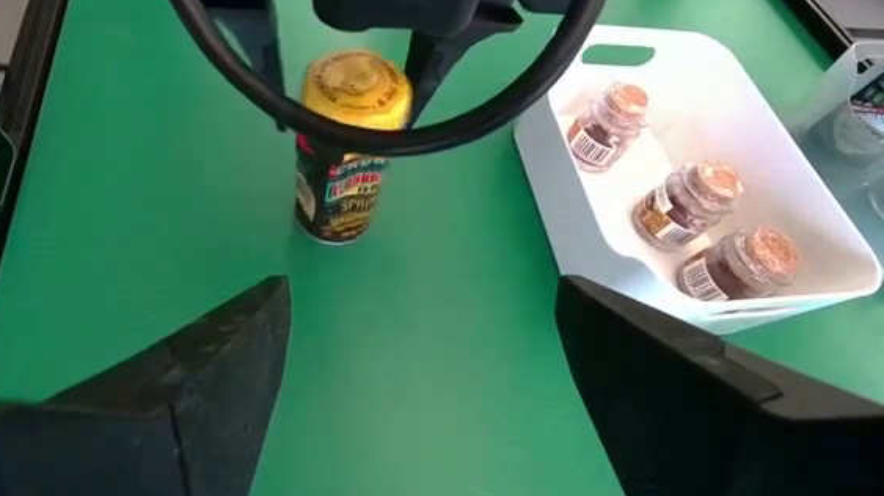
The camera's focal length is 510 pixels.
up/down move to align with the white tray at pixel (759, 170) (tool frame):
0.030 m down
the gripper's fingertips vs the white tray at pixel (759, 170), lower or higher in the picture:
lower
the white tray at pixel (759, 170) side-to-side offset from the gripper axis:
0.232 m to the right
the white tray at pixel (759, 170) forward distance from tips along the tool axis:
0.219 m
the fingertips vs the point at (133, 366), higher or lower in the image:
higher
